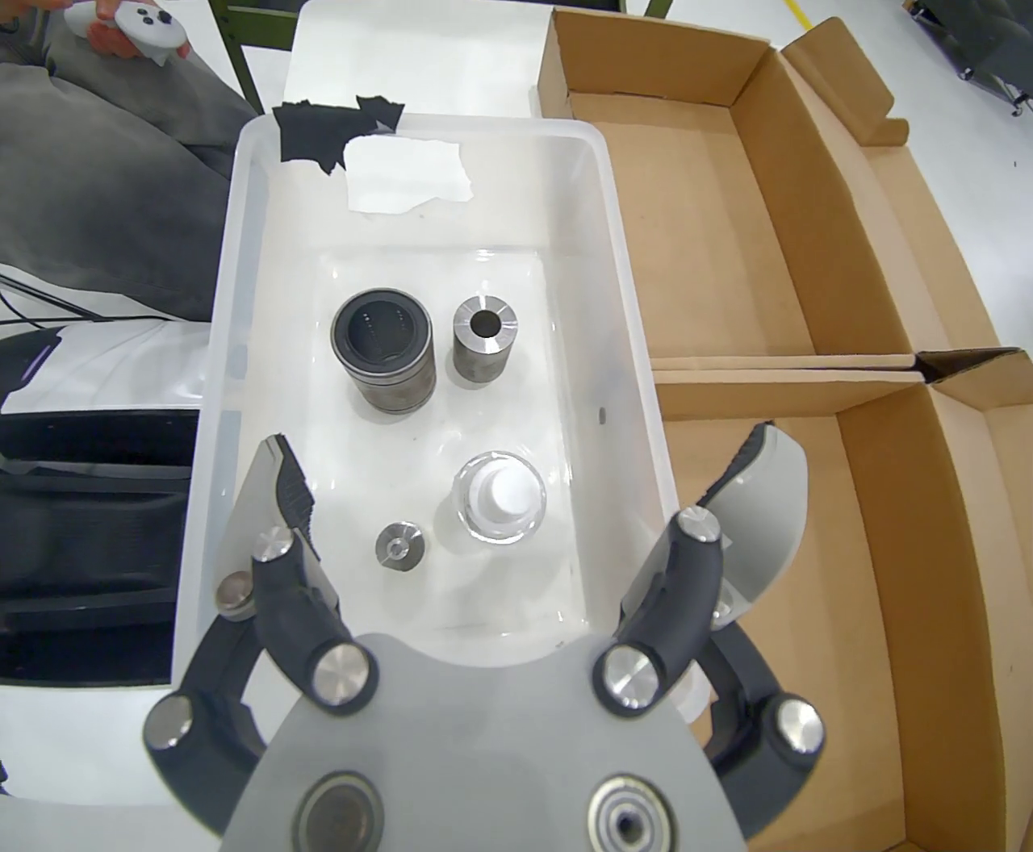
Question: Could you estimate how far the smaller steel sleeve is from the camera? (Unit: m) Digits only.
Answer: 0.224

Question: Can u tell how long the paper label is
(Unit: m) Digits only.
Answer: 0.071

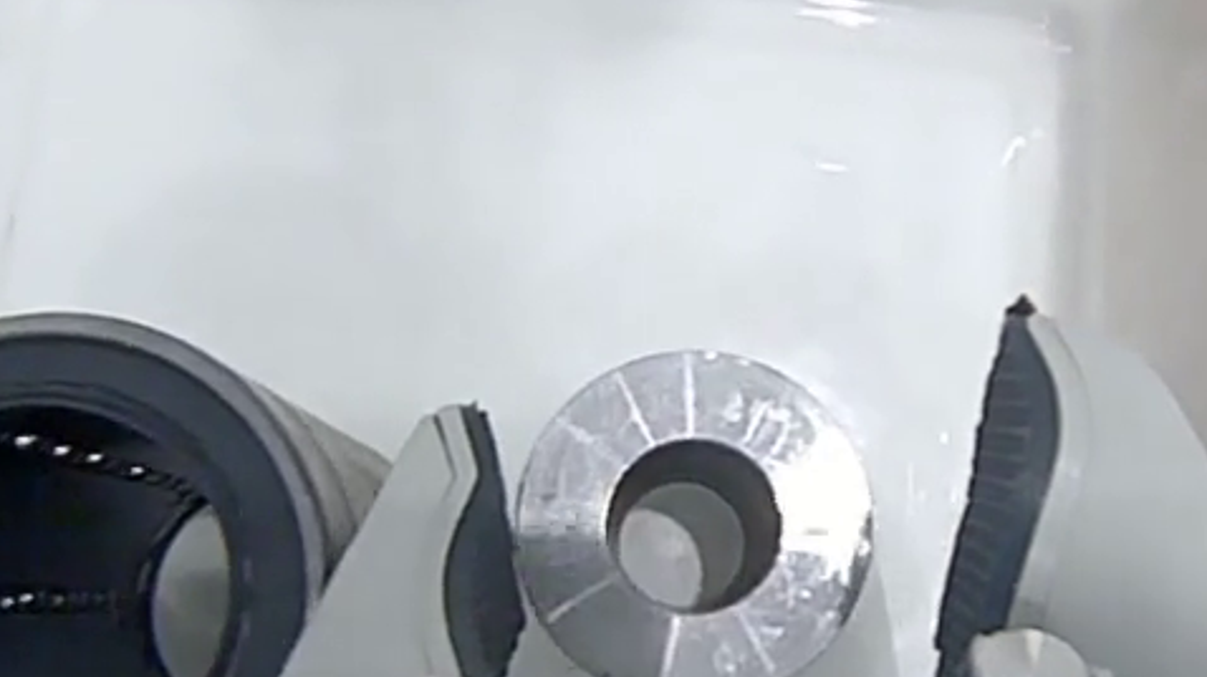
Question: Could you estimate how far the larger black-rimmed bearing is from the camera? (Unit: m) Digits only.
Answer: 0.125

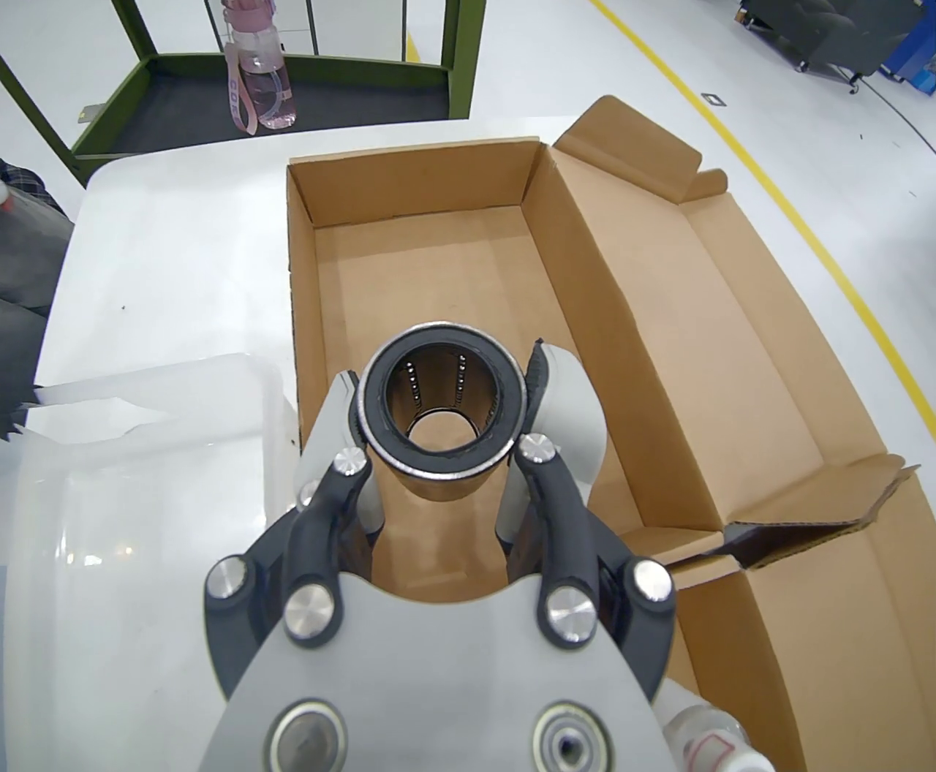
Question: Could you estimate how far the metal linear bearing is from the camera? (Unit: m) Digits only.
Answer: 0.099

